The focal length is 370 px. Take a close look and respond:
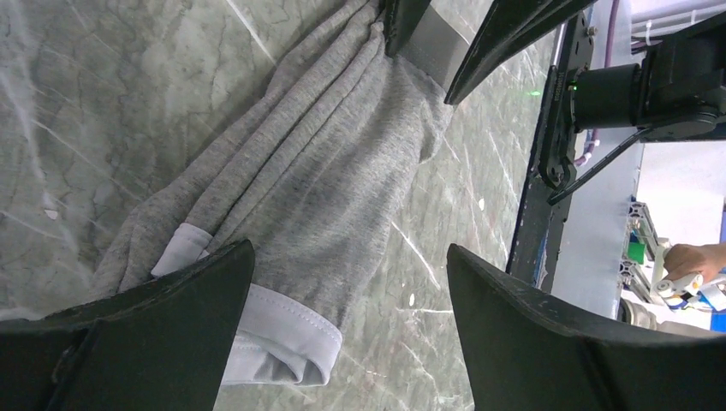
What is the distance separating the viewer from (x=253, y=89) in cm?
15.5

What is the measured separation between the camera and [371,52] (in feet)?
0.600

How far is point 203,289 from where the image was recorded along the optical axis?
10.6 cm

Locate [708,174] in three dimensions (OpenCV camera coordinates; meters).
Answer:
(1.556, -0.151, 1.643)

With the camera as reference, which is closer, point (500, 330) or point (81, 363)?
point (81, 363)

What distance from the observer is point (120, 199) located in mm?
125

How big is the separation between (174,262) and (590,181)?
55.2cm

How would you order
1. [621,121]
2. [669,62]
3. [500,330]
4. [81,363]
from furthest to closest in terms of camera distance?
[621,121] → [669,62] → [500,330] → [81,363]

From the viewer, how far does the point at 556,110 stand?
0.380 metres

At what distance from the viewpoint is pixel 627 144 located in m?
0.353

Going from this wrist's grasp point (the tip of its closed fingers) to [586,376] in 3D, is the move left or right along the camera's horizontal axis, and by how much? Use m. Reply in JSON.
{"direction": "right", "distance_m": 0.041}

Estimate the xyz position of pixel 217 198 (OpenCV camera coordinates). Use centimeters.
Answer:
(-5.0, -0.3, 12.8)

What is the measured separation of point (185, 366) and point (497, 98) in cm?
29.5

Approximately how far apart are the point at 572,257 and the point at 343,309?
16.55 inches

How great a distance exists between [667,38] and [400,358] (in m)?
0.361

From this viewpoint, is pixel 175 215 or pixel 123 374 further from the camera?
pixel 175 215

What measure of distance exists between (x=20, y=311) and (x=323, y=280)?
10.0 cm

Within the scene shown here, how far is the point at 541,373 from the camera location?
0.231ft

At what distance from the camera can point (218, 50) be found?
144mm

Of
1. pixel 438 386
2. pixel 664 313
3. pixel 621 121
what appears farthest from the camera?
pixel 664 313

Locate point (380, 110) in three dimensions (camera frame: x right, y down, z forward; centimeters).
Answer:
(0.9, -5.0, 19.0)

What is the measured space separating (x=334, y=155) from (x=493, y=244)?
209mm

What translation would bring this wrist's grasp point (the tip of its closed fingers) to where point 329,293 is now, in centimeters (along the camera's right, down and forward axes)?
(-0.8, 2.0, 1.4)

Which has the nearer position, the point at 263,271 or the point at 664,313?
the point at 263,271

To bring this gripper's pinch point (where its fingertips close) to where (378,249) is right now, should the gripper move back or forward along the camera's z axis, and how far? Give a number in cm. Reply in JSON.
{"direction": "forward", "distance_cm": 4.0}

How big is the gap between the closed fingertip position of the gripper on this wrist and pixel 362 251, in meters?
0.032

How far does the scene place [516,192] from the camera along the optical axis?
0.348 m
